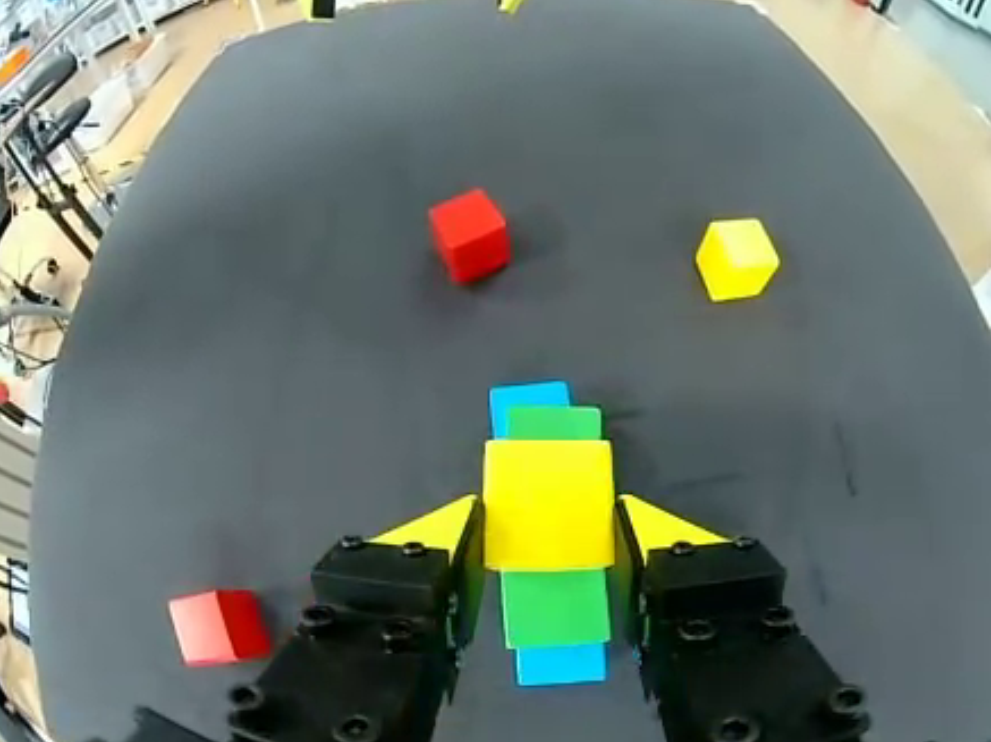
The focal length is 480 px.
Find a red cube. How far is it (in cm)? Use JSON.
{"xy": [472, 241], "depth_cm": 22.2}
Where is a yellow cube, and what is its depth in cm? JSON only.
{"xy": [735, 255], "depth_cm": 22.4}
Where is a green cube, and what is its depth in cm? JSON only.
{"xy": [547, 606], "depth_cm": 11.8}
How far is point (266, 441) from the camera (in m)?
0.19
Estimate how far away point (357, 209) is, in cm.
26.5
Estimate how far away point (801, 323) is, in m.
0.24
